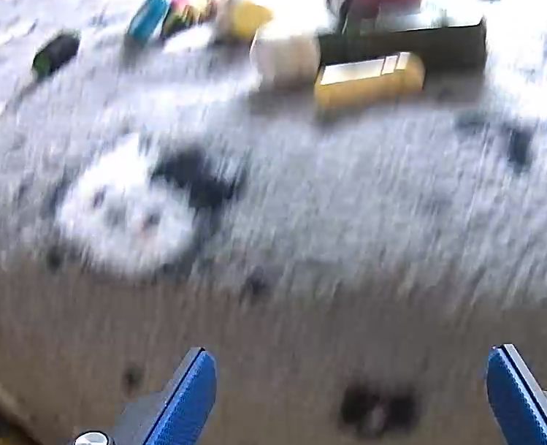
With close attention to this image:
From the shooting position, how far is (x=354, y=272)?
0.534ft

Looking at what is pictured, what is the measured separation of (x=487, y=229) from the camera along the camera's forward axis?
0.16m

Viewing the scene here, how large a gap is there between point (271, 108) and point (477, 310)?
0.504ft

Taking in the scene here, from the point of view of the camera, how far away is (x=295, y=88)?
0.833 feet

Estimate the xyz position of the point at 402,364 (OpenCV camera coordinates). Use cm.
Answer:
(4.5, 5.1, 15.2)

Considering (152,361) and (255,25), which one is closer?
(152,361)

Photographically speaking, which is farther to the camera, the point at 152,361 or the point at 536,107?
the point at 536,107

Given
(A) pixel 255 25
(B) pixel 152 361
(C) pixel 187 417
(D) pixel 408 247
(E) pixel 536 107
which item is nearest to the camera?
(C) pixel 187 417

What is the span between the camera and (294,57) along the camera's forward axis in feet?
0.77

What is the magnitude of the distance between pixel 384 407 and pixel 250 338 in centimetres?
5.7

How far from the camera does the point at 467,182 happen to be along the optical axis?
17.6cm

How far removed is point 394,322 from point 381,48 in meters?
0.16

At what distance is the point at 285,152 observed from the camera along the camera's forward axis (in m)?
0.21

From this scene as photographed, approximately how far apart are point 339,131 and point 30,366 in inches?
8.55

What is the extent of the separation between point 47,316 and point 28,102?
21.8 centimetres

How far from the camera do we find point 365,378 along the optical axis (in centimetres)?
15.6

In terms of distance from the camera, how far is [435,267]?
156 millimetres

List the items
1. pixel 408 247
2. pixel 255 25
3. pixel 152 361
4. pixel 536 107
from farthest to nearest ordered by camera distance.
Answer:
pixel 255 25
pixel 536 107
pixel 152 361
pixel 408 247

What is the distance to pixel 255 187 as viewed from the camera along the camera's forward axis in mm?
196

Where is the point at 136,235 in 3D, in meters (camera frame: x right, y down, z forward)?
(-0.062, 0.005, 0.197)

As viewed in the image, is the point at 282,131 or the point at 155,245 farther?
the point at 282,131

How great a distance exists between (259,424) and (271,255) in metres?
0.07

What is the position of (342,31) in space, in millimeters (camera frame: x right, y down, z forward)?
(38, -115, 250)
